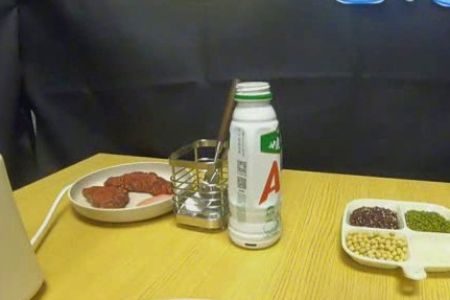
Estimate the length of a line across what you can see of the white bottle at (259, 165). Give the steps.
Physical size ≈ 5.6 cm
Endpoints: (227, 165), (280, 165)
Size in pixels = 280 − 227 = 53 px
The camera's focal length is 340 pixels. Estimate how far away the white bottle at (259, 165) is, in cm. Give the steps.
Depth = focal length × physical size / size in pixels = 340 × 5.6 / 53 = 35.9 cm
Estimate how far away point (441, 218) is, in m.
0.323
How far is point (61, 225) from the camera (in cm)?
48.1
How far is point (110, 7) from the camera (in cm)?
69.4
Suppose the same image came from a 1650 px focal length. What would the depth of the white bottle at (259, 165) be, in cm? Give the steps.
Depth = focal length × physical size / size in pixels = 1650 × 5.6 / 53 = 174.3 cm
